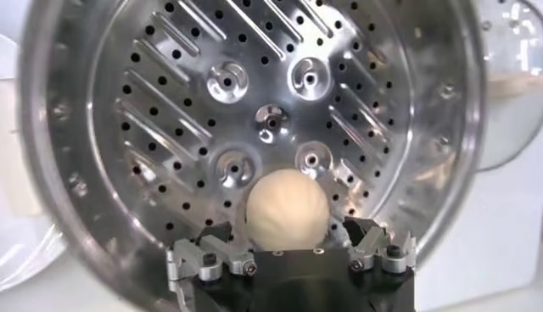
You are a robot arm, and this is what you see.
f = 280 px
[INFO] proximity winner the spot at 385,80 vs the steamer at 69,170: The steamer at 69,170
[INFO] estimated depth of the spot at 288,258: 16 centimetres
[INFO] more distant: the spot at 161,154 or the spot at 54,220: The spot at 161,154
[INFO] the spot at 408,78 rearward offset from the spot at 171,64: 5 centimetres
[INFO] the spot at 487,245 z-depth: 51 centimetres
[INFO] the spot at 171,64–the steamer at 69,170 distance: 10 centimetres
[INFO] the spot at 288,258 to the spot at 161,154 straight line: 13 centimetres
